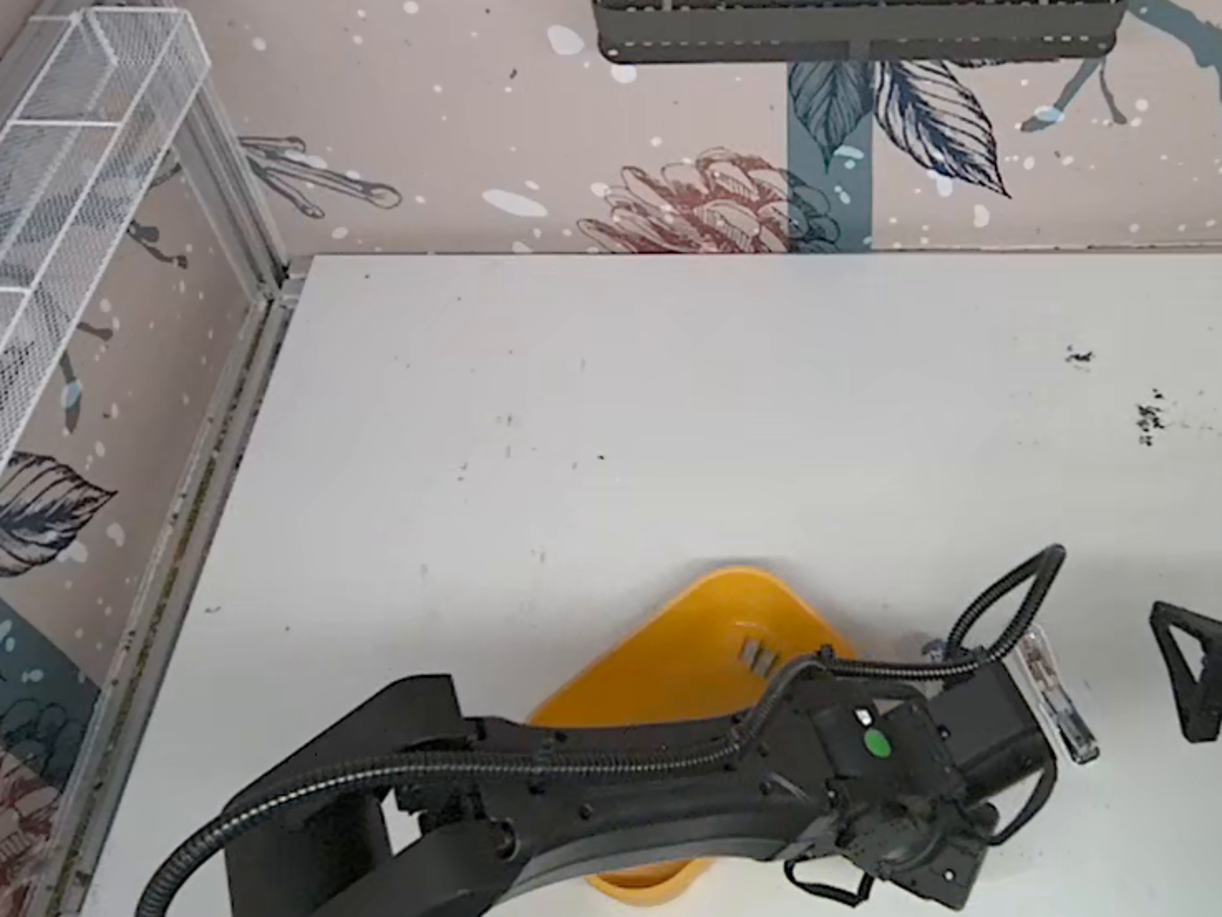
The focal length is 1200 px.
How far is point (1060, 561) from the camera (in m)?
0.693
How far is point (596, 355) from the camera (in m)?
1.159
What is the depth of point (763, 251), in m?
1.279
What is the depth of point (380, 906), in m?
0.433
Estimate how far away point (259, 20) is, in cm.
106.9
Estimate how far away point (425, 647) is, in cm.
98.1
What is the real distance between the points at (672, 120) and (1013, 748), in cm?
71.4
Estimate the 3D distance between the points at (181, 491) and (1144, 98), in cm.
97.9
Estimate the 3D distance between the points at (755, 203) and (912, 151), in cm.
16.8
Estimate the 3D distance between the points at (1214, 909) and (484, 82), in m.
0.912
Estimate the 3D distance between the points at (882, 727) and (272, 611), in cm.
59.6
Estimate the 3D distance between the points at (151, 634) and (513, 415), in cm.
35.3
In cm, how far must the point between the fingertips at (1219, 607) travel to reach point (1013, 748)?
15.8
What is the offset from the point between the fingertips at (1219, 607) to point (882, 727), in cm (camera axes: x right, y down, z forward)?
-20.4, 4.2, -9.2
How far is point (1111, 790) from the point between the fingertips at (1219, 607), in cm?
25.4
